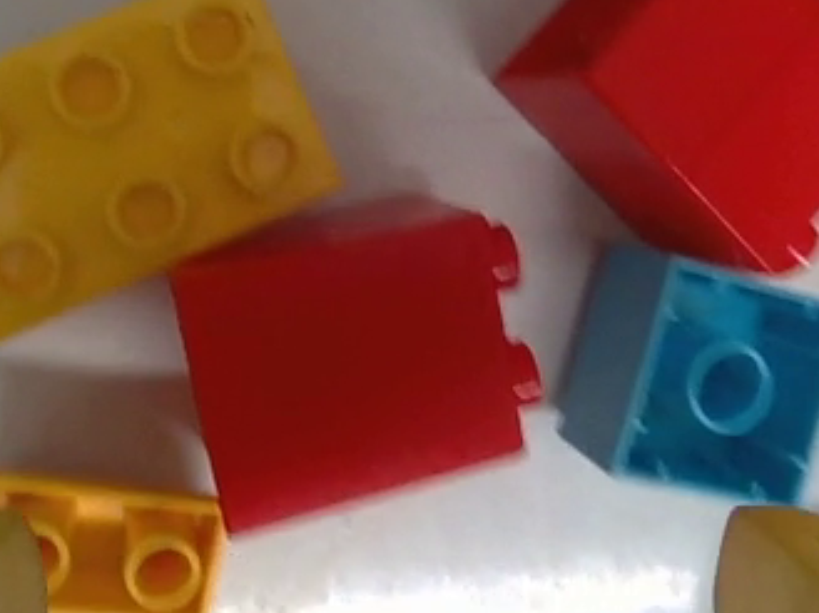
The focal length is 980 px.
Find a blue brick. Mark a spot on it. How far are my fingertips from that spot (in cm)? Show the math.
Where the fingertips would meet: pixel (378, 560), depth ~ 9.4 cm
Blue brick: pixel (700, 377), depth ~ 13.9 cm
Forward = object depth - fingertip depth = 13.9 - 9.4 = 4.5 cm
Right of the fingertips ~ 4.7 cm
Down from the fingertips ~ -0.9 cm
Distance = sqrt(forward**2 + right**2 + down**2) = sqrt(4.5**2 + 4.7**2 + (-0.9)**2) = 6.6 cm
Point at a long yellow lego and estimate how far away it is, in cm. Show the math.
Position in the image: (143, 135)
Edges: (62, 33), (162, 270)
Size in the image = sqrt((162 - 62)**2 + (270 - 33)**2) = 257 px
True size ~ 3.1 cm
Depth = focal length * true size / size in the image = 980 * 3.1 / 257 = 11.8 cm
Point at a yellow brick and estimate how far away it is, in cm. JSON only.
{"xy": [130, 559], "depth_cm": 12.1}
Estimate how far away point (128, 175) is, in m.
0.12
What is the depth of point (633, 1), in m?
0.12
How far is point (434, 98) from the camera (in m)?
0.15
